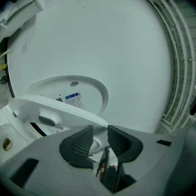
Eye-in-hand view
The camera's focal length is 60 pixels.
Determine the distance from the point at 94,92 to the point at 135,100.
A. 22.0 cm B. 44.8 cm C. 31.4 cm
B
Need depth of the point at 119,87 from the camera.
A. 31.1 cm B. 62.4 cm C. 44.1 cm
C
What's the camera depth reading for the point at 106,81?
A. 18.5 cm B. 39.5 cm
B
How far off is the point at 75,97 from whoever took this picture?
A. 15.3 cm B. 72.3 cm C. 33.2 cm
C
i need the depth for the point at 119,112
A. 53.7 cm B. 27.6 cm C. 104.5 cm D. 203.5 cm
A
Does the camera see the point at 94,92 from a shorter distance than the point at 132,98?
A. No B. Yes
B
